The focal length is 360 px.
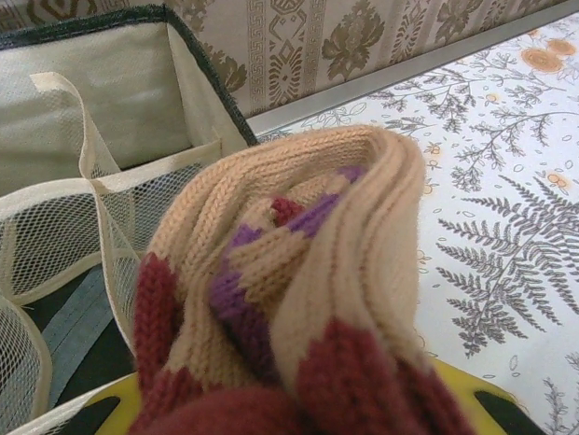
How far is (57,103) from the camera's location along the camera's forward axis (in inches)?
7.19

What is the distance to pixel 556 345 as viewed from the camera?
207mm

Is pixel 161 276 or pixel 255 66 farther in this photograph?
pixel 255 66

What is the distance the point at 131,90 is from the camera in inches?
7.92

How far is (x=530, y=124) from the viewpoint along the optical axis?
1.022 feet

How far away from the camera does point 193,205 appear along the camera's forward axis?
0.274ft

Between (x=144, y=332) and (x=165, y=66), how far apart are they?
0.563ft

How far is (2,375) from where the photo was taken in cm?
16.6

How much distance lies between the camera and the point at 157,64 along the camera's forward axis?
0.197 meters

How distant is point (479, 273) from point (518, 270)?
2.8 centimetres

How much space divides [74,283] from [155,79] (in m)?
0.121

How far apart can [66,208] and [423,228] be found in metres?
0.207

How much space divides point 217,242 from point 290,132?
0.707ft

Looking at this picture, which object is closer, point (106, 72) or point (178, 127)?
point (106, 72)

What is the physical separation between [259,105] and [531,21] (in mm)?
343

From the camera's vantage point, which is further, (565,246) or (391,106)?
(391,106)

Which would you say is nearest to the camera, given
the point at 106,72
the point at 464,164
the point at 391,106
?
the point at 106,72

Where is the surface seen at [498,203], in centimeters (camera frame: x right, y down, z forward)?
(15.1, -1.0, 26.2)

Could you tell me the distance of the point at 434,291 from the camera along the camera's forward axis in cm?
22.0

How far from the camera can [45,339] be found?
0.599 ft

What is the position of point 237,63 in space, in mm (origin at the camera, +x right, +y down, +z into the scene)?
(-39, -115, 270)

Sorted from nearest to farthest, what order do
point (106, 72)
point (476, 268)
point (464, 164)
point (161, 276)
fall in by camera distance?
1. point (161, 276)
2. point (106, 72)
3. point (476, 268)
4. point (464, 164)

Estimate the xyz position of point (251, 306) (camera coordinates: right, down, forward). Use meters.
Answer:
(-0.007, 0.017, 0.071)
